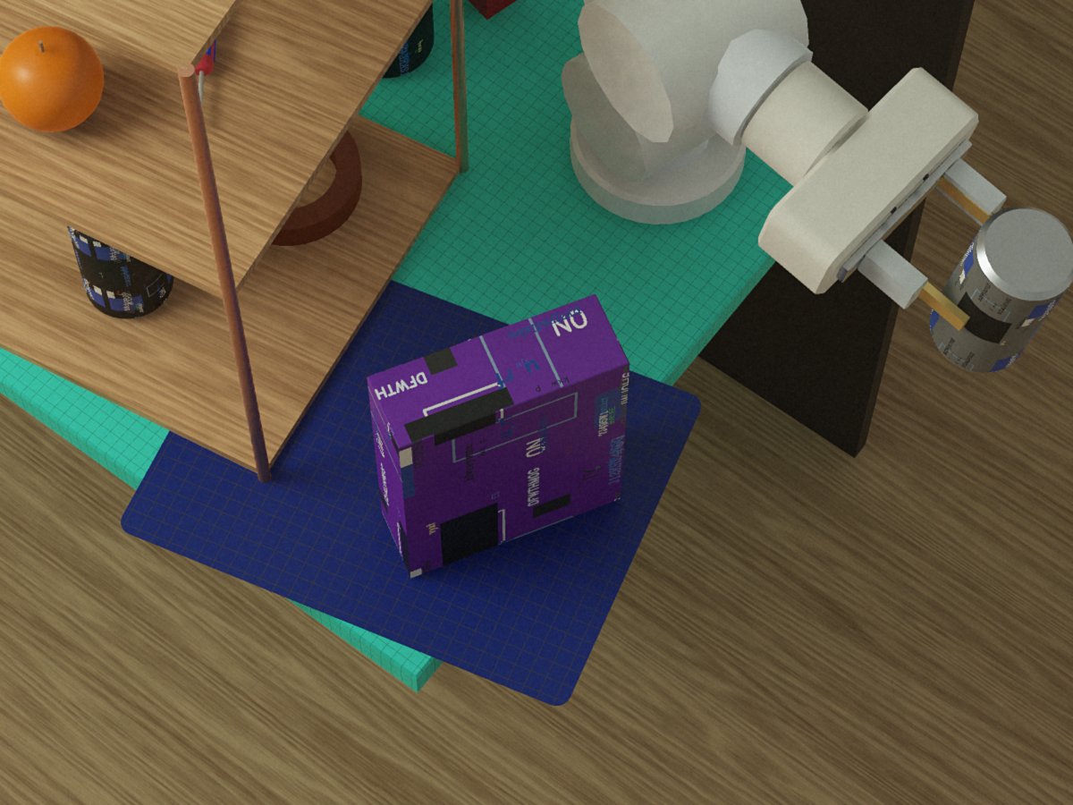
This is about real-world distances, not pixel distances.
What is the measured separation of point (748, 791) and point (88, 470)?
753 mm

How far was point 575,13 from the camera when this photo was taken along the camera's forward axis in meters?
2.194

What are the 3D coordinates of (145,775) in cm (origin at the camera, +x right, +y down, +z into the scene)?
(-38.1, 36.4, 266.0)

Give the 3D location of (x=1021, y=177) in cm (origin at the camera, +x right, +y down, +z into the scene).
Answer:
(52.9, -24.5, 298.1)

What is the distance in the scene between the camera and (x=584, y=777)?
8.731 ft

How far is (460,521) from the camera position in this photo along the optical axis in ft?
6.280

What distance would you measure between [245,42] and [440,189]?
289 millimetres

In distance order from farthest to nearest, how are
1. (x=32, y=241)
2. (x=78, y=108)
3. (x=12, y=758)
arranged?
1. (x=12, y=758)
2. (x=32, y=241)
3. (x=78, y=108)

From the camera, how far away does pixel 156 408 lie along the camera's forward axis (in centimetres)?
201.8

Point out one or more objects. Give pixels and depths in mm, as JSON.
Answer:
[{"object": "box", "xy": [501, 434], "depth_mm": 1822}]

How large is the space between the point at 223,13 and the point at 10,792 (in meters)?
1.294

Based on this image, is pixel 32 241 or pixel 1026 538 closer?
pixel 32 241

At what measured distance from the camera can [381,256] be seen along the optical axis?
207.8 cm

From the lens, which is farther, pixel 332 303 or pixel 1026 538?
pixel 1026 538

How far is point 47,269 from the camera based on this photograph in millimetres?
2072

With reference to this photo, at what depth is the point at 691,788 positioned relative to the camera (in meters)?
2.656

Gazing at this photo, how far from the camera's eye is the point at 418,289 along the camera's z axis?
207.6cm

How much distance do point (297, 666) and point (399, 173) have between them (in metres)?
0.756
